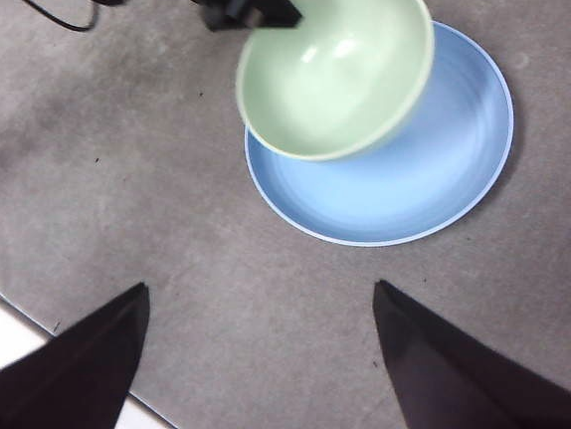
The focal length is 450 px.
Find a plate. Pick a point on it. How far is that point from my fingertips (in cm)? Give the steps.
Where the fingertips would meet: pixel (264, 296), depth: about 12.3 cm
Plate: pixel (401, 181), depth: about 34.4 cm
Ahead = object depth - fingertip depth = 34.4 - 12.3 = 22.1 cm
Right of the fingertips: about 10.7 cm
Down from the fingertips: about -3.5 cm
Straight-line distance = sqrt(ahead^2 + right^2 + down^2) = sqrt(22.1^2 + 10.7^2 + (-3.5)^2) = 24.8 cm
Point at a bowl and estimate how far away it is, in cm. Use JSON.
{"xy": [336, 62], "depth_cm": 34.9}
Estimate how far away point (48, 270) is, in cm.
41.4
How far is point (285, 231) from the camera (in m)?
0.36
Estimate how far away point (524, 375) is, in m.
0.08
